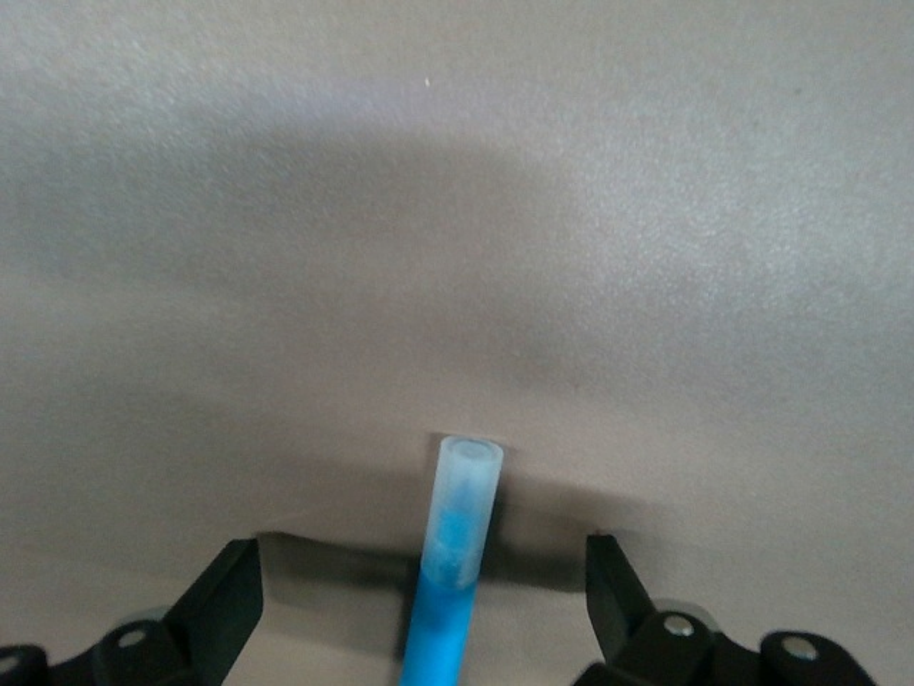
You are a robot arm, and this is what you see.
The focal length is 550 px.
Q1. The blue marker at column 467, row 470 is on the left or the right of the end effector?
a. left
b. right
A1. b

